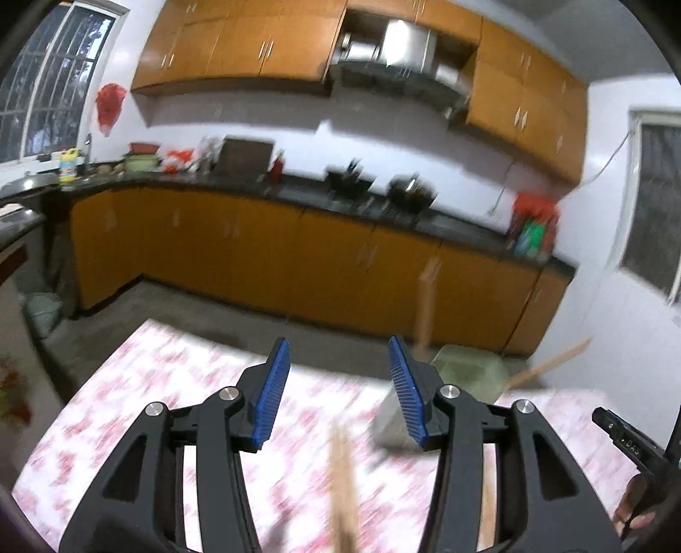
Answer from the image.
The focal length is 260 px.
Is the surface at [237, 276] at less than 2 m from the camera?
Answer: yep
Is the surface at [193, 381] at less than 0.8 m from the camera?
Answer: yep
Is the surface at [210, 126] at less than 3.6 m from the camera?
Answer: yep
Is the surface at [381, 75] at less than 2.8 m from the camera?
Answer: yep
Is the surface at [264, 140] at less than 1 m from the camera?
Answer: nope
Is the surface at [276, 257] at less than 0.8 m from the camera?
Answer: nope
